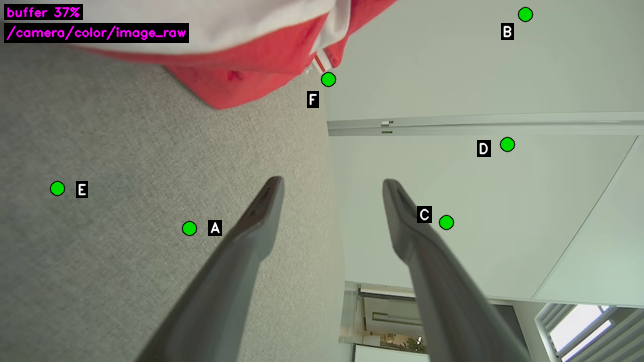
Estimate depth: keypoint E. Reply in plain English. The depth is 3.0 in.
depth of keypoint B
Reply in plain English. Approximately 21.2 in.
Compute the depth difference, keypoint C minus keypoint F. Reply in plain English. Approximately 10.3 in.
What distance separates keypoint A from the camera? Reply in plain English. The depth is 5.1 in.
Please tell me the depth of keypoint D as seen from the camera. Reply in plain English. The depth is 29.0 in.
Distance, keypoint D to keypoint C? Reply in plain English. Roughly 15.0 in.
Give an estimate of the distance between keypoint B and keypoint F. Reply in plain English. Looks like 19.4 in.
